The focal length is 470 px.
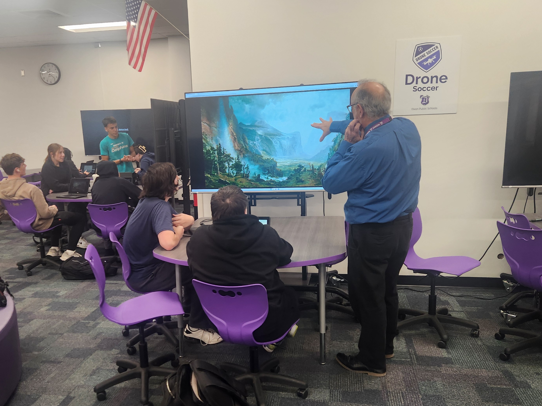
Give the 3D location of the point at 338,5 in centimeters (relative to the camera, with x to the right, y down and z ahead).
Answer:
(56, -165, 411)

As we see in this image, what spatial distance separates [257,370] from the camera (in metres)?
2.64

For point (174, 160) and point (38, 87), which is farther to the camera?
point (38, 87)

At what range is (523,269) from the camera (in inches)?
118

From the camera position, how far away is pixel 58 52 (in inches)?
332

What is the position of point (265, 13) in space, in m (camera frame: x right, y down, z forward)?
(-0.05, -1.63, 4.16)

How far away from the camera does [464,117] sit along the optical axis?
4.14 m

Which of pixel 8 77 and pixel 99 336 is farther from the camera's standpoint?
pixel 8 77

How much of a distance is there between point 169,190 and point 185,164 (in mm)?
1012

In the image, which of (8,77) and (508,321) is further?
(8,77)

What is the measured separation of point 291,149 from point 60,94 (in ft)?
20.9

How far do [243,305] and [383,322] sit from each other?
94cm

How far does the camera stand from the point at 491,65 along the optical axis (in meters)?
4.06

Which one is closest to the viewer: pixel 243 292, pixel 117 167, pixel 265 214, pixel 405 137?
pixel 243 292

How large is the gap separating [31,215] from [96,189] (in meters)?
0.84

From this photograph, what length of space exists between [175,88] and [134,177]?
308cm

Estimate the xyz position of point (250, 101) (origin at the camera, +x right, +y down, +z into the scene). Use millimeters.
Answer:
(-172, -817, 3866)

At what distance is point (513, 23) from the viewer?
400 cm

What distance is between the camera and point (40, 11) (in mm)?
6061

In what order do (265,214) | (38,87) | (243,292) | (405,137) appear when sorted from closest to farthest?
1. (243,292)
2. (405,137)
3. (265,214)
4. (38,87)

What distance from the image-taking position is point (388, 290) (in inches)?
115

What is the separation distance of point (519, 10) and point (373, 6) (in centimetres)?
114

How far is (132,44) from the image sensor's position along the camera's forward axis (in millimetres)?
4464
